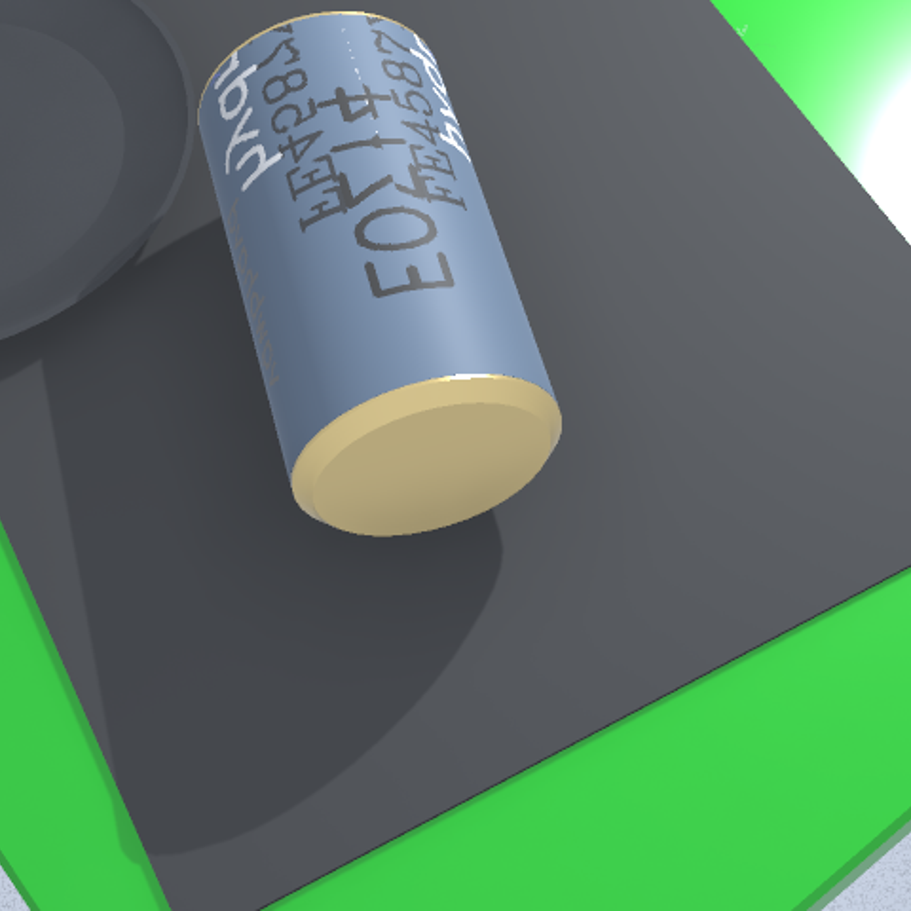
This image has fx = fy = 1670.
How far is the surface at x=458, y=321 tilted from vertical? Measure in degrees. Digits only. 68
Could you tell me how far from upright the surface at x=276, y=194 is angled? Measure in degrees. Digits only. 55
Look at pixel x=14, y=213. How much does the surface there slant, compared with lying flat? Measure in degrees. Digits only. 0
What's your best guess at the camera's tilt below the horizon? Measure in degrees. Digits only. 61
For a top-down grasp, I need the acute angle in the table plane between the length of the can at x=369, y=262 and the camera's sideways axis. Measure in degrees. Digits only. 75
